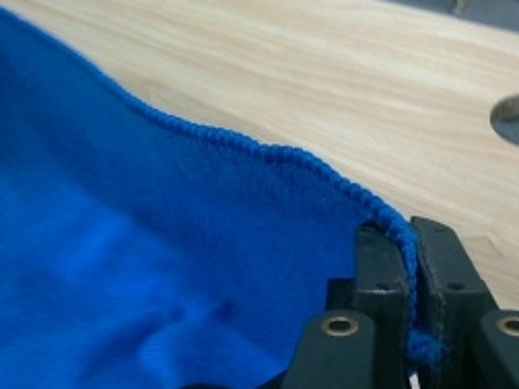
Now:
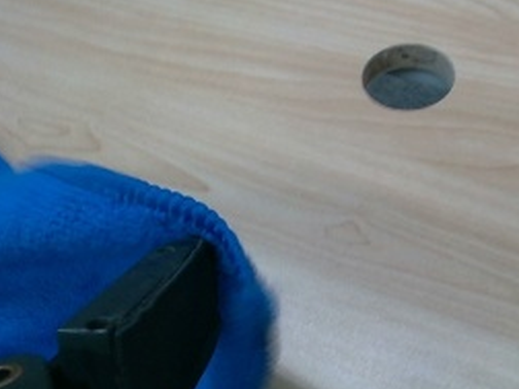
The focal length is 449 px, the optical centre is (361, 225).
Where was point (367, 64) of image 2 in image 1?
[494, 107]
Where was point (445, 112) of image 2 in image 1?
out of view
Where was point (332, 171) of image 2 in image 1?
[466, 193]
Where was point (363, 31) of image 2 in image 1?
[489, 80]
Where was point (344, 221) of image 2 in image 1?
[479, 235]
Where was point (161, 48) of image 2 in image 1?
[308, 77]
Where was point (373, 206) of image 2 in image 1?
[505, 226]
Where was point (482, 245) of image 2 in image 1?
out of view
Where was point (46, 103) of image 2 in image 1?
[207, 112]
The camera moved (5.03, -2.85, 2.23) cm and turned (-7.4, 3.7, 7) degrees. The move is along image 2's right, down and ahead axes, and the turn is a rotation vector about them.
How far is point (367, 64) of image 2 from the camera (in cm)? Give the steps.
Same point in image 1: (494, 107)
Lens distortion: small
Without the rotation = (494, 107) rotated by (7.4, -3.7, -7) degrees = (449, 31)
Shift in x = 449 - 367 = 82 px
Pixels from centre = 449 - 361 = 88 px
Depth = (focal length * move right - pixels from centre * move ahead) / shift = (449 * 5.03 - 88 * 2.23) / 82 = (2258.47 - 196.24) / 82 = 2062.23 / 82 = 25.1 cm
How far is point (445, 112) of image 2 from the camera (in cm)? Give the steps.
Same point in image 1: out of view, so can't triangulate
Depth by eye: about 22.8 cm
